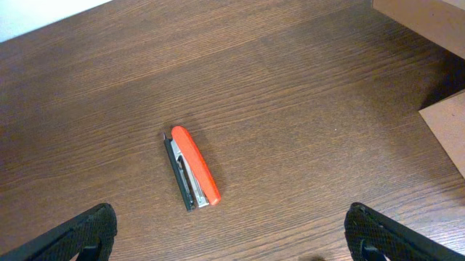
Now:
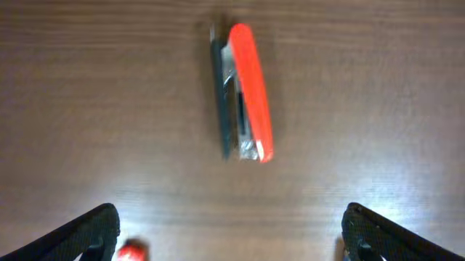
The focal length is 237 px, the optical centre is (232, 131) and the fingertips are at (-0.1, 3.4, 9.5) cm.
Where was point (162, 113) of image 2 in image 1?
[146, 192]
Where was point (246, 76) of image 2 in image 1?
[185, 152]
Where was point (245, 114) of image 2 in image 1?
[192, 175]
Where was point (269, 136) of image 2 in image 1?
[213, 186]
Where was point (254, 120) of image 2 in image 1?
[197, 177]
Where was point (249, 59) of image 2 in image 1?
[186, 142]
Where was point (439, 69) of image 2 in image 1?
[304, 114]
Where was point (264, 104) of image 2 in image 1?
[203, 166]
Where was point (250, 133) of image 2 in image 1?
[199, 187]
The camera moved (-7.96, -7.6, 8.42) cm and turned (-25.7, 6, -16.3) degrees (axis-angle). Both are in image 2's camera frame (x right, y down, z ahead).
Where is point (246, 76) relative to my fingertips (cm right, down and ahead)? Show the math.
In image 1: (185, 152)
Lens distortion: small
With the camera's turn undone = (185, 152) rotated by (25.7, -6, 16.3) degrees = (165, 22)
Disparity in x = 165 - 246 = -81 px
Pixels from centre = 165 - 232 = -67 px
Depth = (focal length × move right - pixels from centre × move ahead) / disparity = (237 × (-7.96) - (-67) × 8.42) / (-81) = (-1886.52 - (-564.14)) / (-81) = -1322.38 / (-81) = 16.3 cm
Right of the camera = (x - centre x) × depth / focal length = (246 - 232) × 16.3 / 237 = 1.0 cm
Down from the camera = (y - centre y) × depth / focal length = (76 - 131) × 16.3 / 237 = -3.8 cm
Offset = (right, down, depth) - fingertips = (1.0, -3.8, 16.3) - (-0.1, 3.4, 9.5) = (1.1, -7.2, 6.8) cm
Would closing now pinch that exact spot? no
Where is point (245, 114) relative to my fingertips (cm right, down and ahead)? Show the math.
In image 1: (192, 175)
Lens distortion: small
With the camera's turn undone = (192, 175) rotated by (25.7, -6, 16.3) degrees = (169, 50)
Disparity in x = 169 - 245 = -76 px
Pixels from centre = 169 - 232 = -63 px
Depth = (focal length × move right - pixels from centre × move ahead) / disparity = (237 × (-7.96) - (-63) × 8.42) / (-76) = (-1886.52 - (-530.46)) / (-76) = -1356.06 / (-76) = 17.8 cm
Right of the camera = (x - centre x) × depth / focal length = (245 - 232) × 17.8 / 237 = 1.0 cm
Down from the camera = (y - centre y) × depth / focal length = (114 - 131) × 17.8 / 237 = -1.3 cm
Offset = (right, down, depth) - fingertips = (1.0, -1.3, 17.8) - (-0.1, 3.4, 9.5) = (1.1, -4.7, 8.3) cm
Would closing now pinch that exact spot? no
